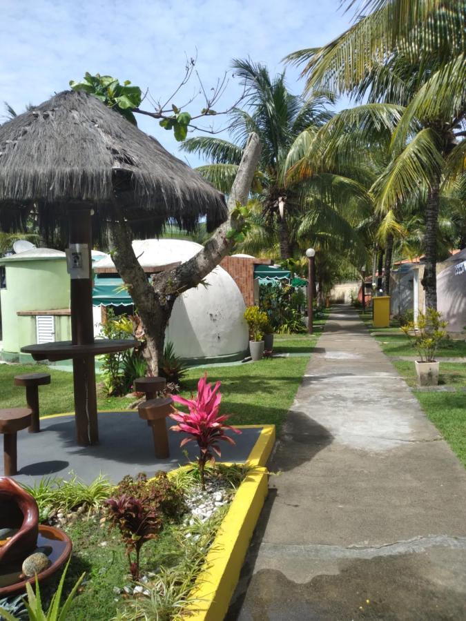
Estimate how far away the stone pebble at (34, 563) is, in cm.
287.5
